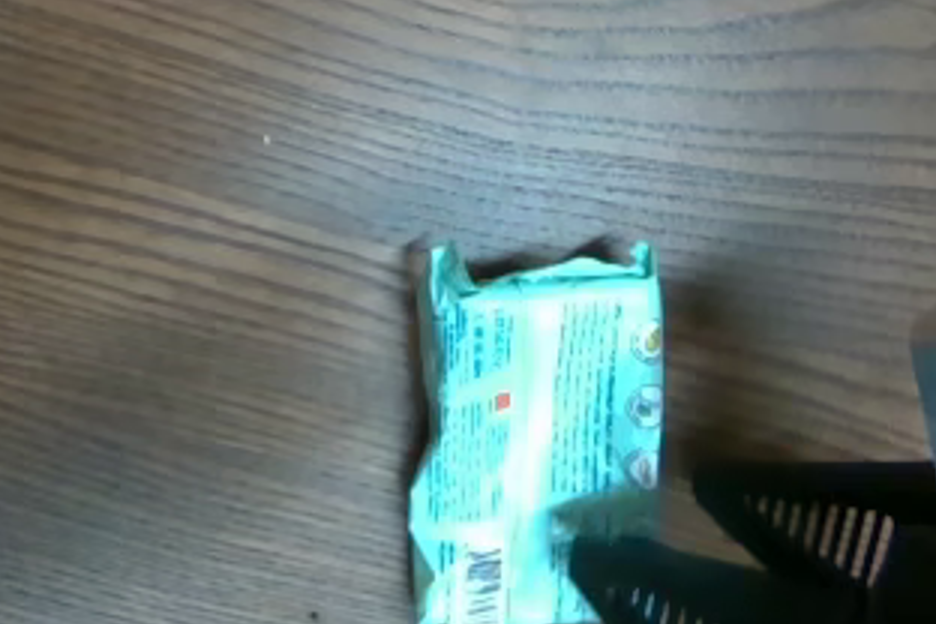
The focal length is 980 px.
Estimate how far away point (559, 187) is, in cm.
30.8
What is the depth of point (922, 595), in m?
0.088
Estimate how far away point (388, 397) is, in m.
0.303
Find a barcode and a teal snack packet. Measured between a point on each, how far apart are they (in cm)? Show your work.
Barcode: pixel (484, 604), depth ≈ 29.2 cm
Teal snack packet: pixel (538, 472), depth ≈ 28.5 cm
Difference in the image plane ≈ 4.4 cm
Depth difference = 29.2 - 28.5 = 0.7 cm
Total distance = √(difference in the image plane² + depth difference²) = √(4.4² + 0.7²) = 4.5 cm
